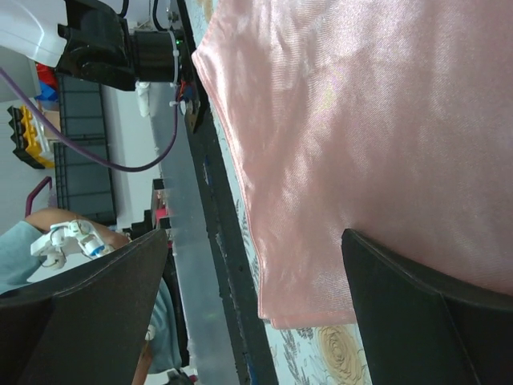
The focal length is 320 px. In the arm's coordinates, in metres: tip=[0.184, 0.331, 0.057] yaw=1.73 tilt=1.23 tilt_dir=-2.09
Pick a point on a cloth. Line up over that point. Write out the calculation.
Cloth: at (365, 115)
Where the gripper would land: (322, 225)
Error right in the picture ~ 0.026 m
Error up in the picture ~ 0.055 m
Picture right, in the arm's axes = (cos(yaw), sin(yaw)) = (cos(1.73), sin(1.73)) = (-0.159, 0.987)
Picture up, in the arm's axes = (-sin(yaw), cos(yaw)) = (-0.987, -0.159)
Move = error right * picture right + error up * picture up = 0.026 * (-0.159, 0.987) + 0.055 * (-0.987, -0.159) = (-0.058, 0.017) m
Goal = tip + move = (0.184, 0.331) + (-0.058, 0.017) = (0.126, 0.348) m
Length of the move = sqrt((-0.058)**2 + 0.017**2) = 0.060 m
Lined up already (within 0.02 m)? 0.060 >= 0.02, so no
